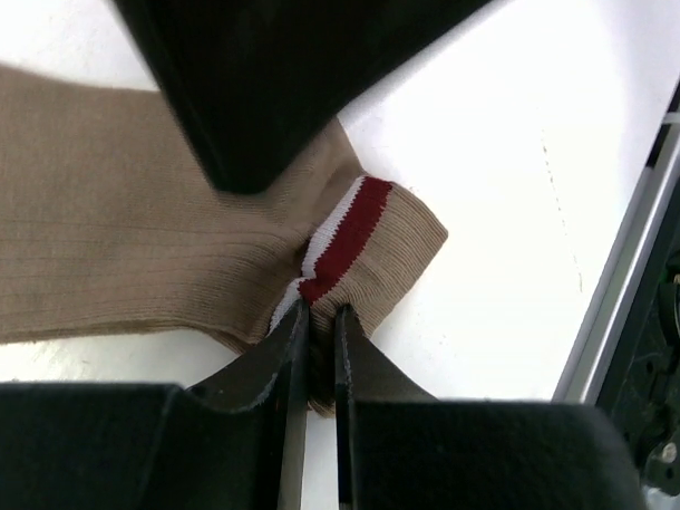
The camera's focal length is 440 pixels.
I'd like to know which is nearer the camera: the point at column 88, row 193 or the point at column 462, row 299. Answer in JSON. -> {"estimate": "point at column 88, row 193"}
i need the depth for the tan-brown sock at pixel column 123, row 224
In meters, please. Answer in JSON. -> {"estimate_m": 0.137}
